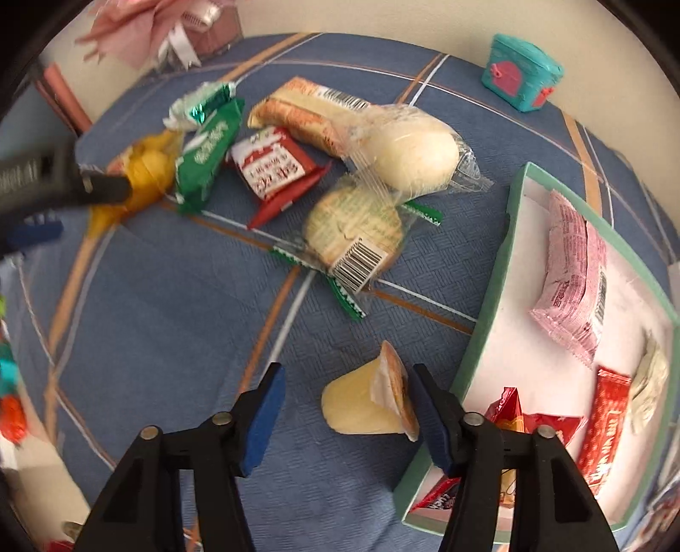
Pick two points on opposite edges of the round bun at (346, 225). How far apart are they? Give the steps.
True span ≈ 5.0 cm
Edge pixels: (303, 227), (401, 224)
Span in pixels = √((401 - 303)² + (227 - 224)²) = 98 px
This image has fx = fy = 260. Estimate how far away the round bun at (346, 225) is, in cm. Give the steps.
Depth = focal length × true span / span in pixels = 260 × 5.0 / 98 = 13.3 cm
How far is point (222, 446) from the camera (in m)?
0.061
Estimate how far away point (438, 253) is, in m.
0.144
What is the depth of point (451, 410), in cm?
7.7
